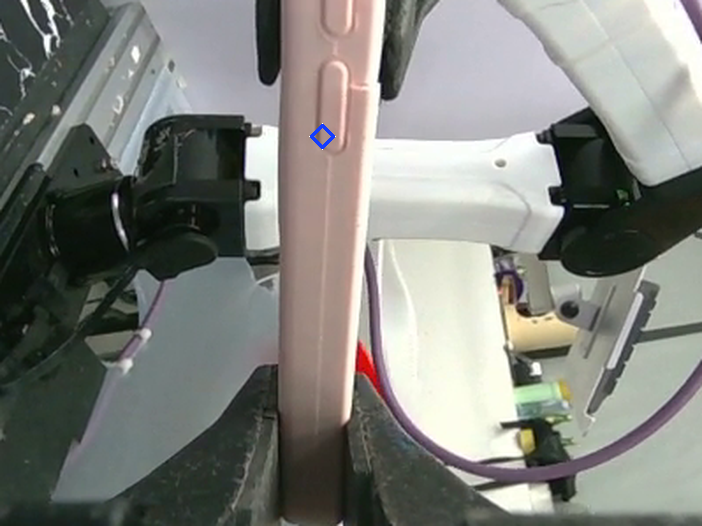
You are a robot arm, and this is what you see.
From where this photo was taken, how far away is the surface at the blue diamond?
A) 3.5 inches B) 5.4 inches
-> A
